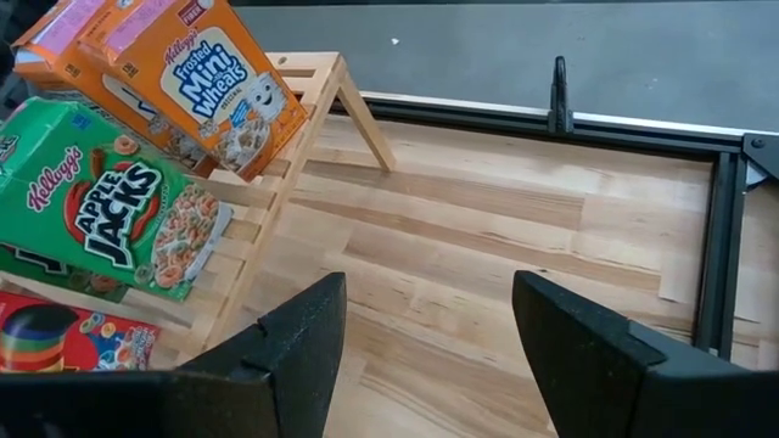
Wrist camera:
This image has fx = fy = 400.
In my own camera frame, to point at the orange box at [177, 46] I have to go up.
Seen from the gripper's frame, the fingertips reach the red cereal box at [57, 338] by moving 191 millimetres left, 76 millimetres down and 75 millimetres forward.
The lateral move that lines the hand up with the orange box at [177, 46] is 133 millimetres left.
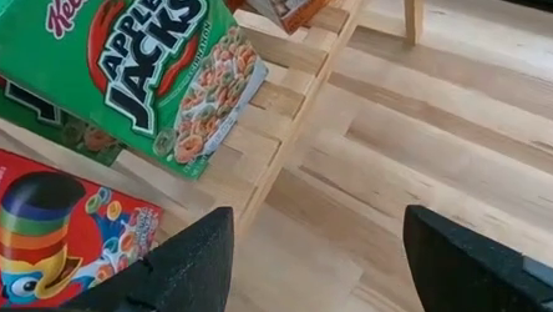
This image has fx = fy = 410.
In my own camera frame, to point at the green box at [82, 8] I have to go up.
Seen from the gripper's frame, the fingertips reach the red cereal box at [5, 234] by moving 105 millimetres left, 18 millimetres down and 21 millimetres forward.
The lateral move that lines the hand up with the green box at [82, 8] is 75 millimetres left.
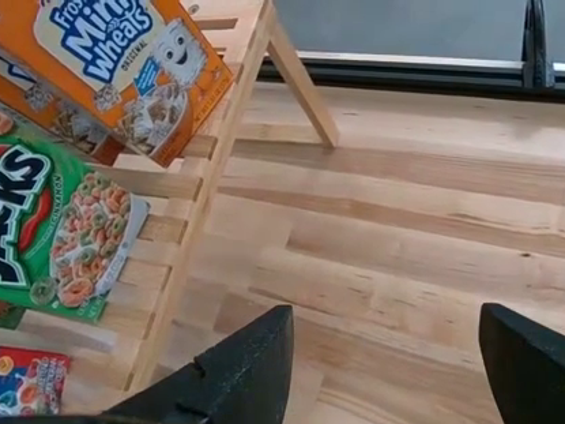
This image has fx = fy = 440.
In my own camera frame, to point at the orange box at [121, 53] I have to go up.
The lateral move that lines the hand up with the orange box at [121, 53] is 121 millimetres left.
